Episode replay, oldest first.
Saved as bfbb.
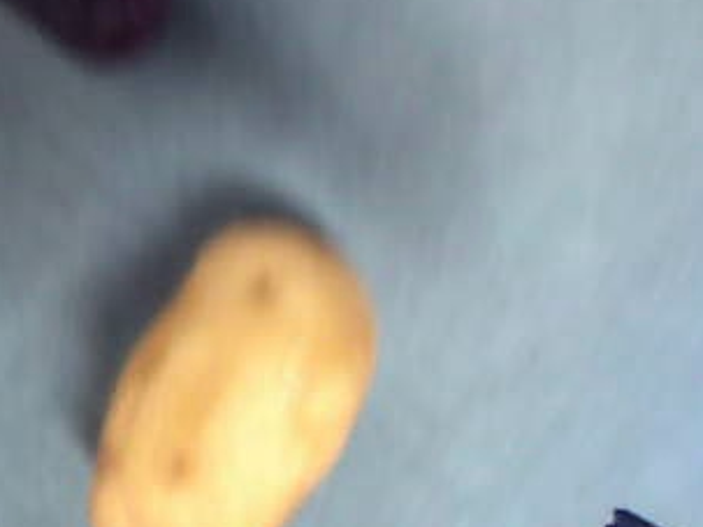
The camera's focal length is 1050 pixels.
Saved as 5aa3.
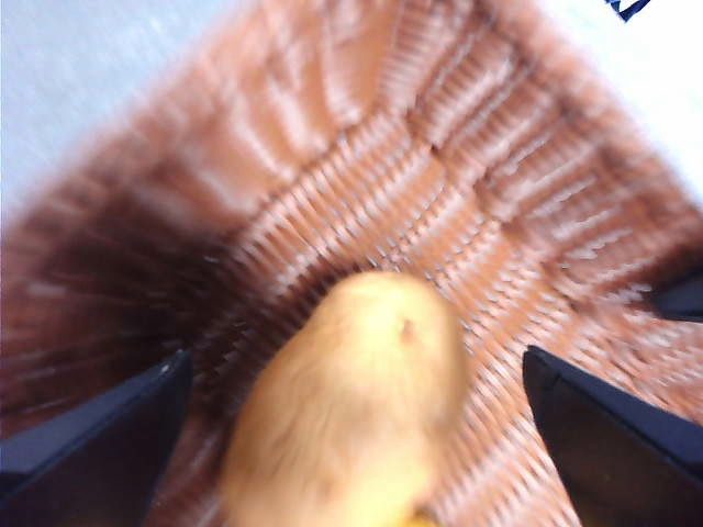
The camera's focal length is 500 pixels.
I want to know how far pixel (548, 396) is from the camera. ~10.4 cm
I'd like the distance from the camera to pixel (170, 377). ~11.2 cm
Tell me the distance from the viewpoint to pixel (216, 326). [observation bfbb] ~24.7 cm
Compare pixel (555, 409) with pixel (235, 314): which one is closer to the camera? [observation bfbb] Pixel (235, 314)
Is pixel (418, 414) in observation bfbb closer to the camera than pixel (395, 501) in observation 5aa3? No
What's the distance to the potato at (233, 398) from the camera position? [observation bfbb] ~24.2 cm
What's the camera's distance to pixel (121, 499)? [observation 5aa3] ~8.9 cm
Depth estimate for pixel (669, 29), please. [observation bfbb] ~30.0 cm
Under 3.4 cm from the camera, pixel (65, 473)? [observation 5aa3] No
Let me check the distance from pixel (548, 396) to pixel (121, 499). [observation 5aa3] ~8.4 cm
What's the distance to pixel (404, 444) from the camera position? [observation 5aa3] ~16.5 cm
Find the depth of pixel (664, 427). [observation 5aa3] ~8.8 cm
